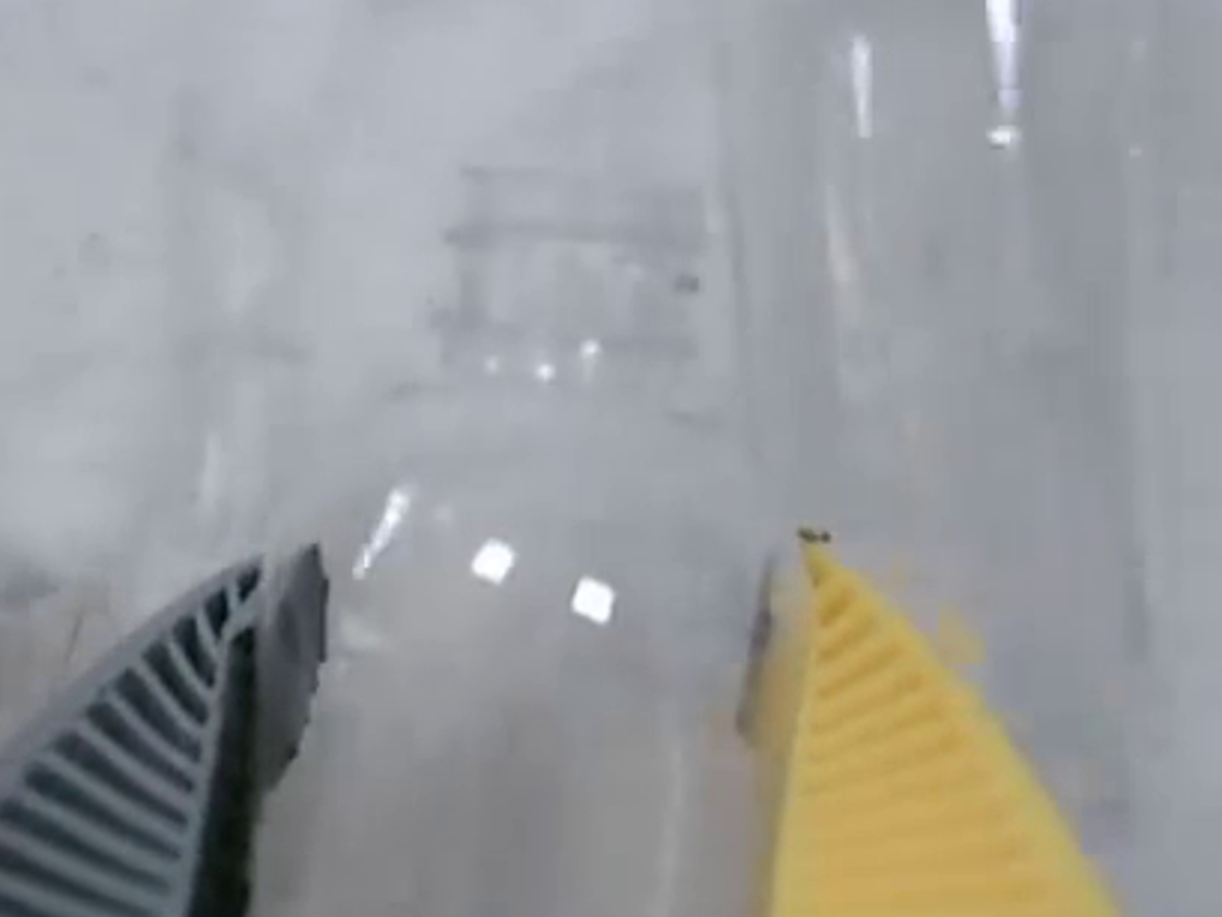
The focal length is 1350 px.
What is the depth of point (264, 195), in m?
0.180
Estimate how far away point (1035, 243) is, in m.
0.165
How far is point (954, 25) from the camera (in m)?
0.165
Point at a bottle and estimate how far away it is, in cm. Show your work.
Position in the image: (927, 46)
Endpoints: (738, 254), (1126, 250)
Size in the image = sqrt((1126 - 738)^2 + (254 - 250)^2) = 388 px
True size: about 4.6 cm
Distance = focal length * true size / size in the image = 1350 * 4.6 / 388 = 16.0 cm
